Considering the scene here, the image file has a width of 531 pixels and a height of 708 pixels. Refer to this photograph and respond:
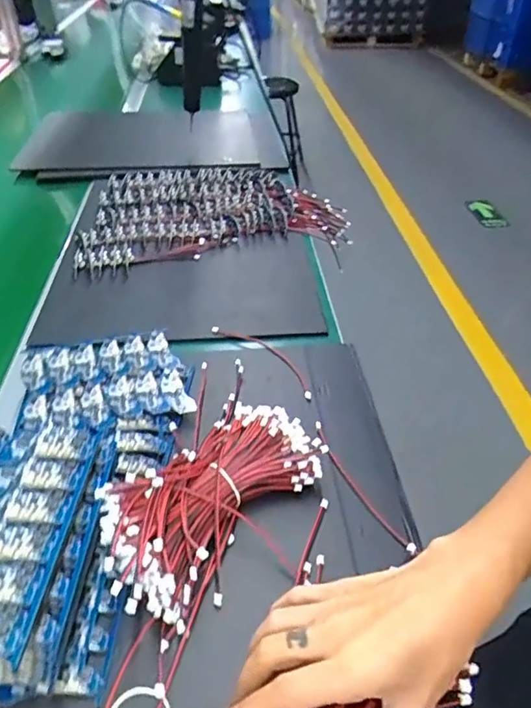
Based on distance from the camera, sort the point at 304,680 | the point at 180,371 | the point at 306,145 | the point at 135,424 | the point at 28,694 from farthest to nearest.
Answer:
the point at 306,145
the point at 180,371
the point at 135,424
the point at 28,694
the point at 304,680

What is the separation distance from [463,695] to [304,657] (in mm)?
119

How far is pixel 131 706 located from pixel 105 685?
23 mm

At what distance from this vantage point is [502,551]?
1.049ft

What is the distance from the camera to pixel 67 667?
35.0cm

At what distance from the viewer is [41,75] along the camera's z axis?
180.1cm

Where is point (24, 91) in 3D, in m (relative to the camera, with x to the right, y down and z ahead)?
(-0.850, -0.926, 1.827)

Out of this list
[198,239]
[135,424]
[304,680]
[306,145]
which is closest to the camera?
[304,680]

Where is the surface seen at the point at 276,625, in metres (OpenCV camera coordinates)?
(0.007, 0.174, 0.332)

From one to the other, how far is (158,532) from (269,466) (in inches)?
4.30

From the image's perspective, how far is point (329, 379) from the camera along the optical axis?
1.889ft

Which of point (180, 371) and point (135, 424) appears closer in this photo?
point (135, 424)

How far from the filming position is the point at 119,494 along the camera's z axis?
39.2 cm

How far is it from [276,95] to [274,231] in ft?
6.76

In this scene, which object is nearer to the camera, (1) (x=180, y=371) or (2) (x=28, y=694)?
(2) (x=28, y=694)

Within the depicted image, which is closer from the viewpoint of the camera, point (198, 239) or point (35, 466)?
point (35, 466)

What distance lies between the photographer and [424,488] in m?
2.10

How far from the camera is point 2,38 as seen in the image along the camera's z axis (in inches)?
69.35

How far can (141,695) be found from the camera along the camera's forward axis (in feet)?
1.12

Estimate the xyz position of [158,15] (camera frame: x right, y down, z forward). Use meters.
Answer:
(-0.310, -0.978, 1.493)

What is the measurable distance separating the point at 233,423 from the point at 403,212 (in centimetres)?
229.5

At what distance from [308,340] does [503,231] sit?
89.25 inches

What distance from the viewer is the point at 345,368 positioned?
1.948 feet
